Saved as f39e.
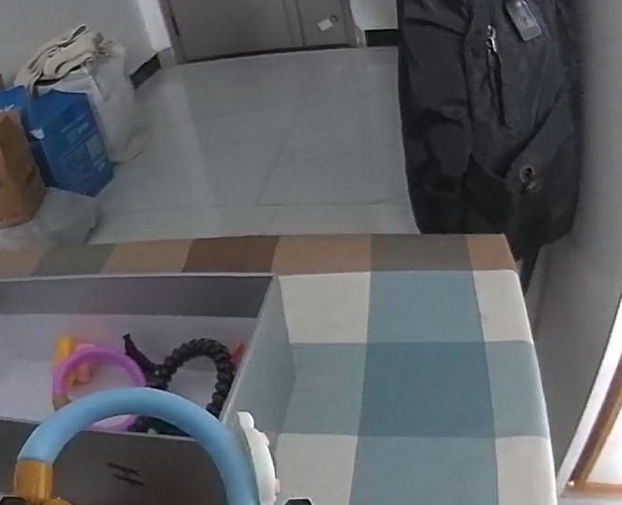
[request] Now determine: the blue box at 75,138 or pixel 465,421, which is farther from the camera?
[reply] The blue box at 75,138.
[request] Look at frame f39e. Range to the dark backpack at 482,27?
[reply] 421 millimeters.
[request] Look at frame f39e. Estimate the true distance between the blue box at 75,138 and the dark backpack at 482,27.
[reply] 1219 millimeters.
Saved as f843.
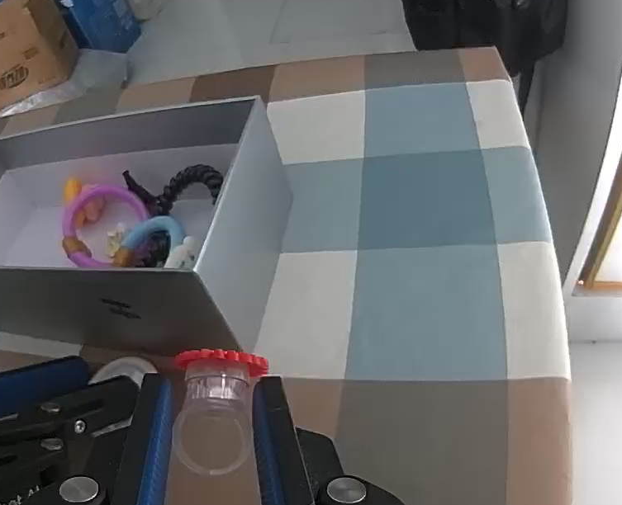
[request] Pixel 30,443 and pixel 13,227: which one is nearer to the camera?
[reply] Pixel 30,443.
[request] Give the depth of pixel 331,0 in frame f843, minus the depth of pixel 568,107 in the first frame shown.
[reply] 857 millimeters.
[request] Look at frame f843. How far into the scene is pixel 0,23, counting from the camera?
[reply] 919 millimeters.
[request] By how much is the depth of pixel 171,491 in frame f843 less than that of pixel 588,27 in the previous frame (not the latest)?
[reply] 229 millimeters.
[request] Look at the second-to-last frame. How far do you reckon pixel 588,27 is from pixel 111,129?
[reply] 1421 millimeters.
